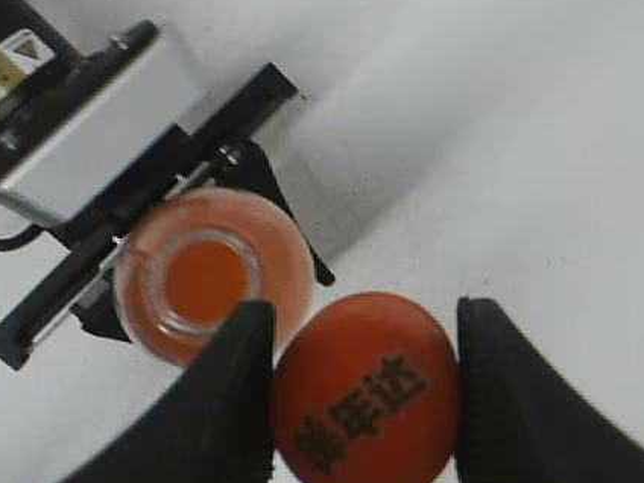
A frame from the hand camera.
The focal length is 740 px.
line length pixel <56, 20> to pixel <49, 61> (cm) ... 15
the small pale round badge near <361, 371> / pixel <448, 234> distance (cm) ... not in the image
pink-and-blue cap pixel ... pink-and-blue cap not visible
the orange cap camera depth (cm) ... 11
